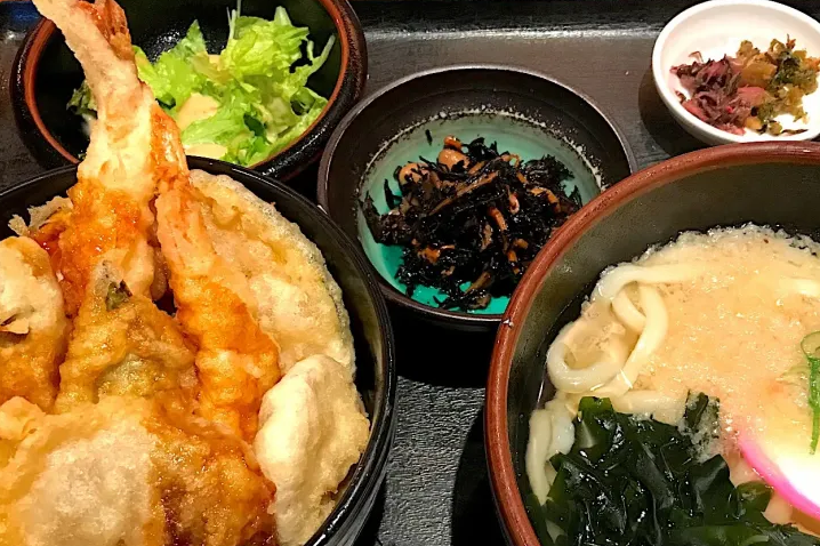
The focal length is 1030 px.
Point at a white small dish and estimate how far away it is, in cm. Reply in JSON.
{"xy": [760, 30], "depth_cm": 44.0}
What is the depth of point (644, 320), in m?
0.32
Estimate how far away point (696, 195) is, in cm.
32.2
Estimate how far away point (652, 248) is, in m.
0.33
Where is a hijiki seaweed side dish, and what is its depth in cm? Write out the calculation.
Location: (469, 219)
Edge pixels: (378, 242), (577, 190)
Apparent size = √((577 − 378)² + (242 − 190)²) = 206 px
Real size ≈ 7.7 cm
Depth = focal length × real size / apparent size = 1030 × 7.7 / 206 = 38.5 cm
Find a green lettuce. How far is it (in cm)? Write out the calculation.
Location: (236, 85)
Edge pixels: (74, 94), (323, 96)
Apparent size = √((323 − 74)² + (96 − 94)²) = 249 px
Real size ≈ 10.1 cm
Depth = focal length × real size / apparent size = 1030 × 10.1 / 249 = 41.8 cm
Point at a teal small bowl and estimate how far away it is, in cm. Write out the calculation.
Location: (466, 119)
Edge pixels: (322, 203), (596, 107)
Apparent size = √((596 − 322)² + (203 − 107)²) = 290 px
Real size ≈ 11.1 cm
Depth = focal length × real size / apparent size = 1030 × 11.1 / 290 = 39.4 cm
